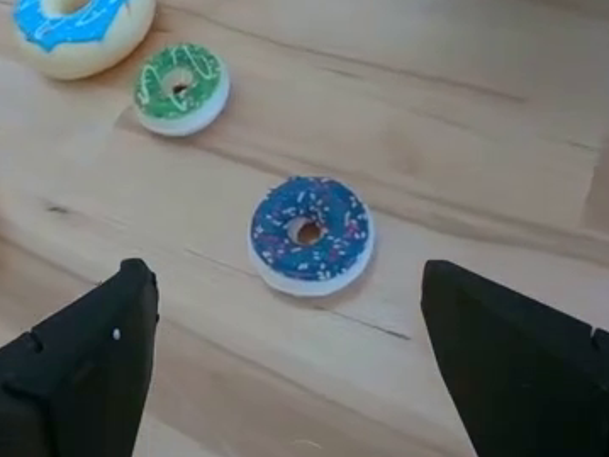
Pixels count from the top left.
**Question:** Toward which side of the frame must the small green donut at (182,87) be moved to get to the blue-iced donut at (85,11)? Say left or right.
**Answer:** left

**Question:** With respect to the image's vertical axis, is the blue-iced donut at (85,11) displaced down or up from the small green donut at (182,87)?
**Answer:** up

